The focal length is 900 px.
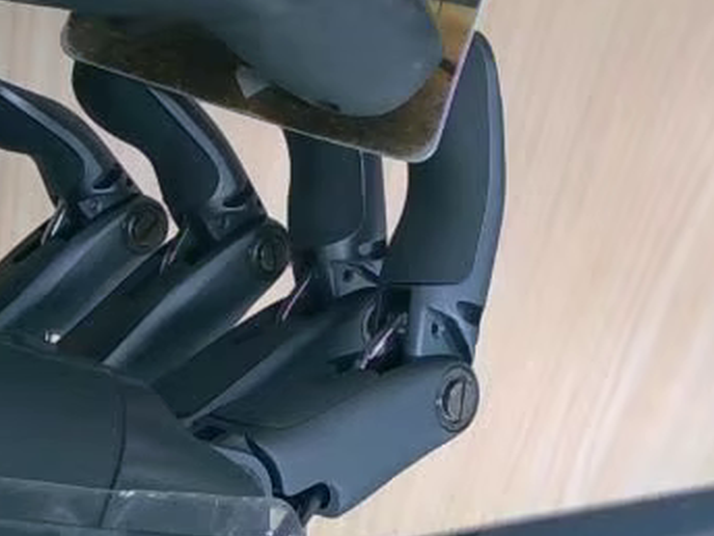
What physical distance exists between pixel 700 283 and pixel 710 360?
5.0cm

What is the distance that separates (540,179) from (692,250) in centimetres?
8.7

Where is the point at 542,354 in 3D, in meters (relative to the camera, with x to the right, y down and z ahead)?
(0.072, 0.033, 0.346)

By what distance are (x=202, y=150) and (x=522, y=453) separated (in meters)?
0.260

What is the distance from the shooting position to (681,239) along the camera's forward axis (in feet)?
1.104

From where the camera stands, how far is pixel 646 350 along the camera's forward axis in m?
0.368

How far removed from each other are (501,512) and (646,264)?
0.132 metres

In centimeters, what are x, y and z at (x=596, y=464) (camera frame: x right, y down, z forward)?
(10.8, 8.8, 40.2)

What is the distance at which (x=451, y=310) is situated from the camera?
0.135 metres

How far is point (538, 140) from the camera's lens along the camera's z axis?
0.284m

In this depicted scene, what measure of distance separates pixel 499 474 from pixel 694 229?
130 mm

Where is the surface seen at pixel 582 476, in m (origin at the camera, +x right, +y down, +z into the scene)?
(0.102, 0.093, 0.403)

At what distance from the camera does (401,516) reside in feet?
1.219

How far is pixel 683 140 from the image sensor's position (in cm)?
30.7

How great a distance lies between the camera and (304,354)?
13.4 centimetres

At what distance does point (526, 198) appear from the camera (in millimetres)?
297

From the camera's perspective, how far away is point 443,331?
0.445 feet
